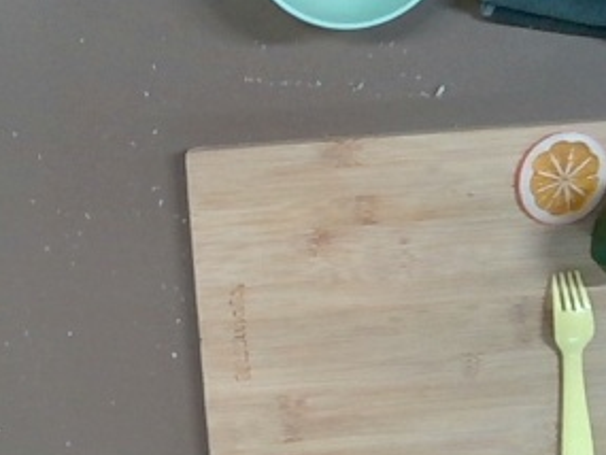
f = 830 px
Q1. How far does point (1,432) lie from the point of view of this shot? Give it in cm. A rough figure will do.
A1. Roughly 55 cm from the viewpoint.

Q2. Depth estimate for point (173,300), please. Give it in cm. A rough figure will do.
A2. Close to 54 cm.

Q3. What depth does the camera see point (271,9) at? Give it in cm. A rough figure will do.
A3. Looks like 50 cm.

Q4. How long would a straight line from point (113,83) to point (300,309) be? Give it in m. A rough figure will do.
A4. Around 0.19 m, point to point.

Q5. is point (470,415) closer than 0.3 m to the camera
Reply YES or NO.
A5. NO

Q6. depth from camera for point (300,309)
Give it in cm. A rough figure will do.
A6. 54 cm or so.

